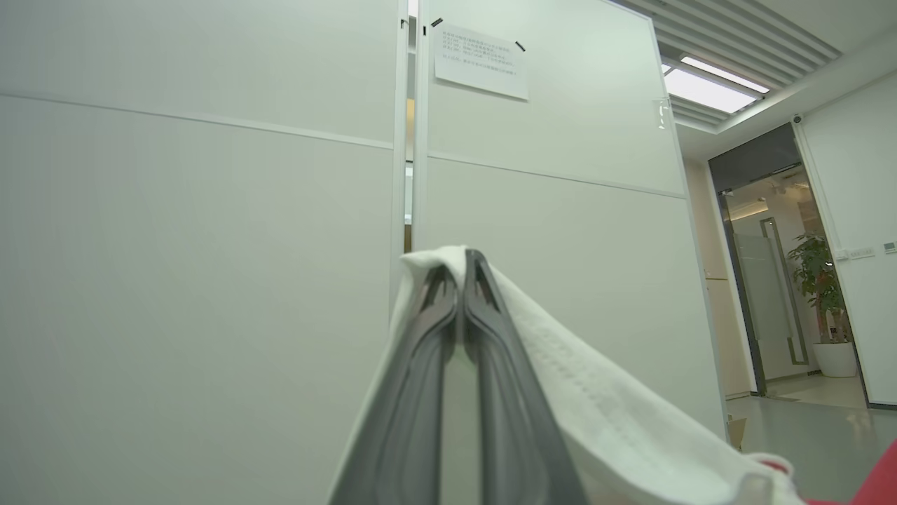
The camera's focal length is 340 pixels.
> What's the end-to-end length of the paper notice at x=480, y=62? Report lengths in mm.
It measures roughly 305 mm.
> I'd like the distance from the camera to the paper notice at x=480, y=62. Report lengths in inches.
I'd say 40.2 in.
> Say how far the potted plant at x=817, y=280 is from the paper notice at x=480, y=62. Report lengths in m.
Just about 4.561 m.
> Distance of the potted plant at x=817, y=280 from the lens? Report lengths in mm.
Roughly 3404 mm from the viewpoint.
